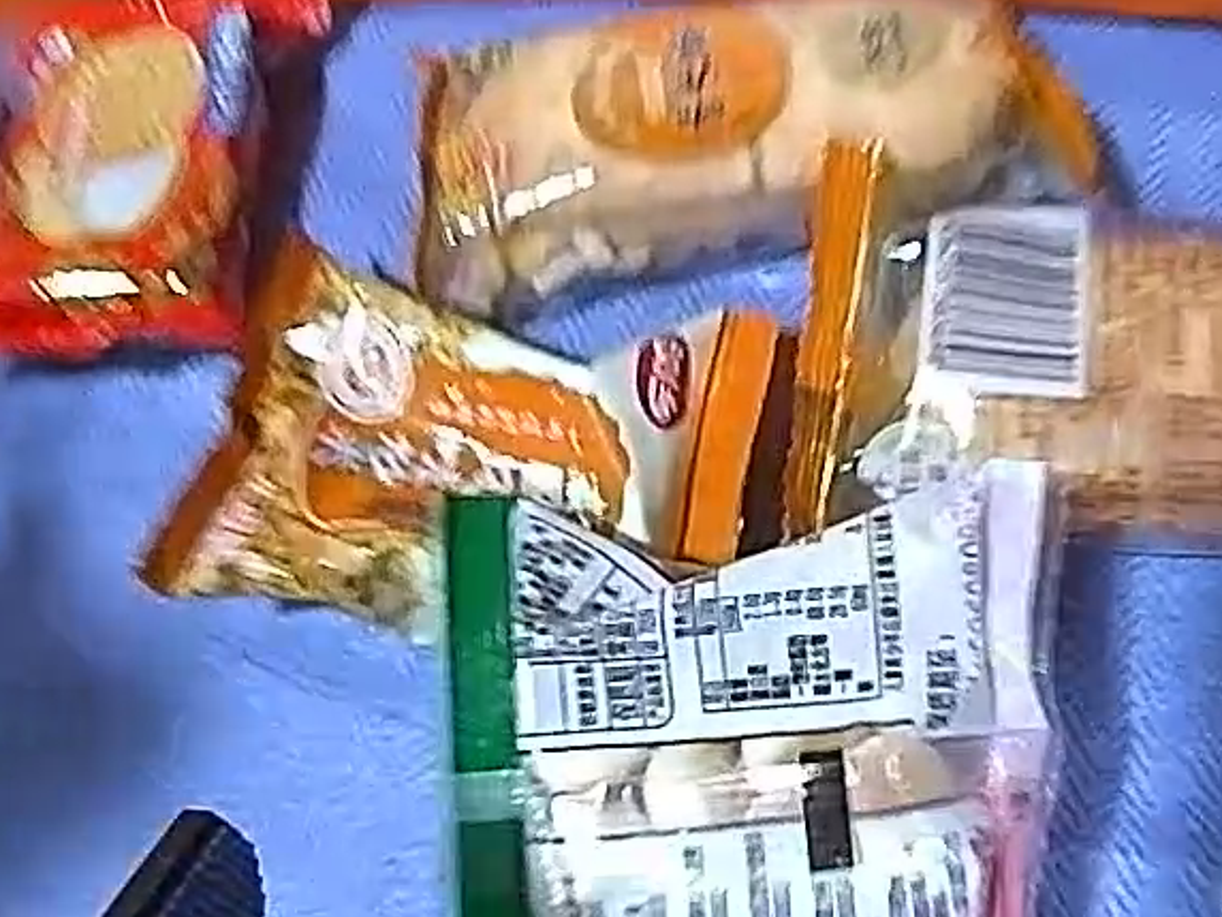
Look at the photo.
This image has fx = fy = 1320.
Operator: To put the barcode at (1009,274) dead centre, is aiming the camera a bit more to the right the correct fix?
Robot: Yes
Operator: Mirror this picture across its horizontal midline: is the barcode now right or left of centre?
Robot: Right
